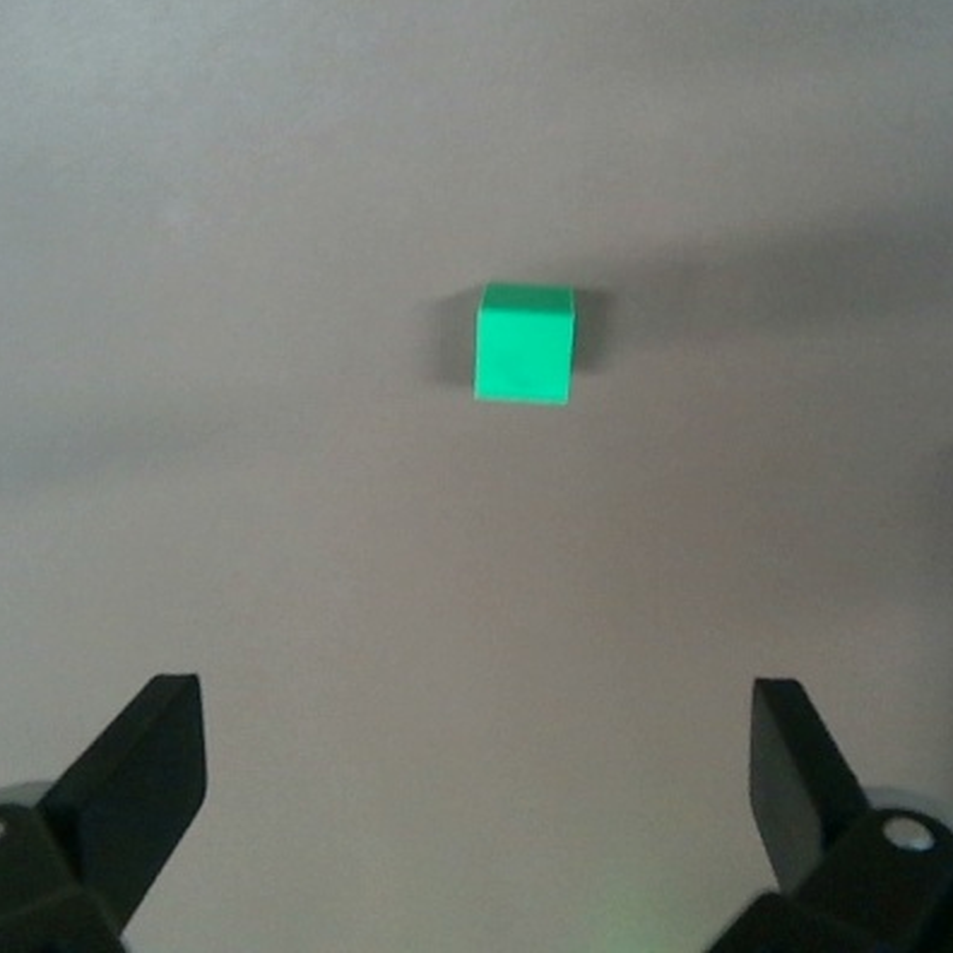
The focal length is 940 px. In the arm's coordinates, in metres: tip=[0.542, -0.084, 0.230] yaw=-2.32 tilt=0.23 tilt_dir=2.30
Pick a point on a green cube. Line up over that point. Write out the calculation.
Green cube: pixel (528, 342)
Going straight down, the gripper lands at: (518, 391)
Error right in the image ≈ 0.003 m
Error up in the image ≈ 0.018 m
Image right, in the arm's axes = (cos(yaw), sin(yaw)) = (cos(-2.32), sin(-2.32)) = (-0.681, -0.732)
Image up, in the arm's axes = (-sin(yaw), cos(yaw)) = (0.732, -0.681)
Move = error right × image right + error up × image up = 0.003 × (-0.681, -0.732) + 0.018 × (0.732, -0.681) = (0.011, -0.014) m
Goal = tip + move = (0.542, -0.084) + (0.011, -0.014) = (0.553, -0.098) m
Distance to move = √(0.011² + (-0.014)²) = 0.018 m
Lined up before the move (within 0.02 m)? 0.018 < 0.02, so yes
